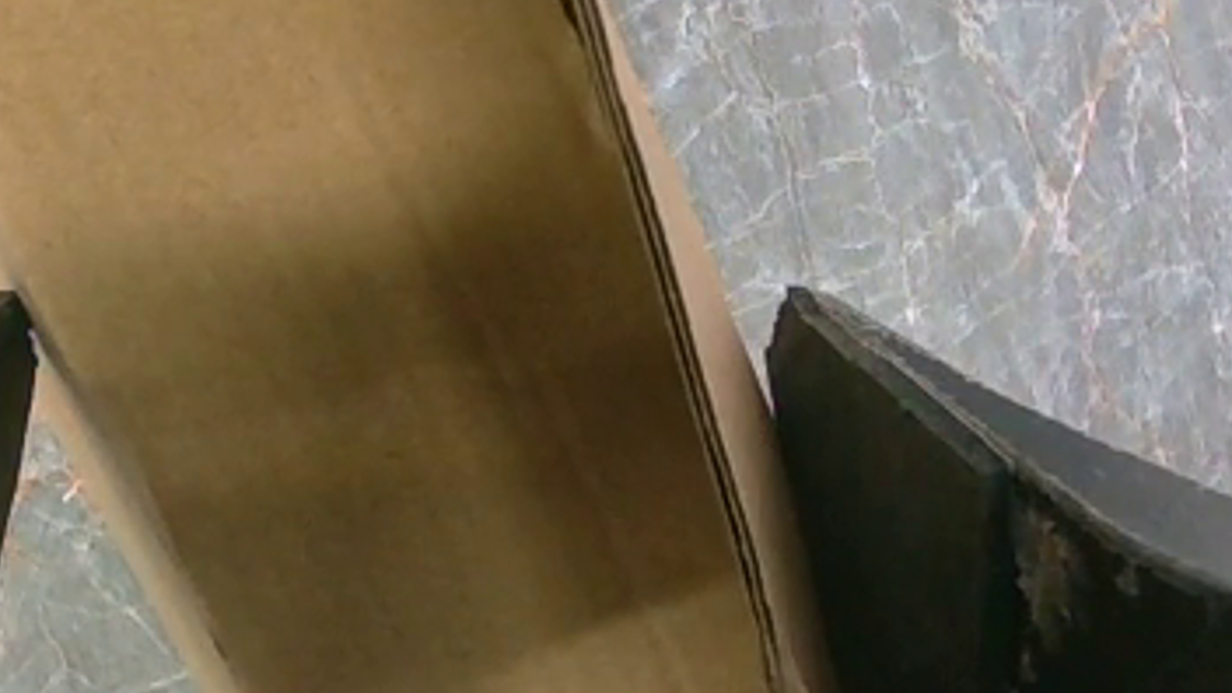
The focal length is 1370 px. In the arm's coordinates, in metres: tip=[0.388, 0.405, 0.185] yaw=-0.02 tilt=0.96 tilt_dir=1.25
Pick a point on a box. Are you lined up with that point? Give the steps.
Box: pixel (250, 124)
Spot straight below the gripper: (396, 327)
Offset right in the picture ≈ -0.020 m
Offset up in the picture ≈ 0.022 m
Picture right, in the arm's axes = (cos(yaw), sin(yaw)) = (cos(-0.02), sin(-0.02)) = (1.000, -0.020)
Picture up, in the arm's axes = (-sin(yaw), cos(yaw)) = (0.020, 1.000)
Move = offset right × picture right + offset up × picture up = -0.020 × (1.000, -0.020) + 0.022 × (0.020, 1.000) = (-0.020, 0.022) m
Target = tip + move = (0.388, 0.405) + (-0.020, 0.022) = (0.368, 0.427) m
Distance to move = √((-0.020)² + 0.022²) = 0.030 m
Lined up (within 0.02 m)? 0.030 ≥ 0.02, so no
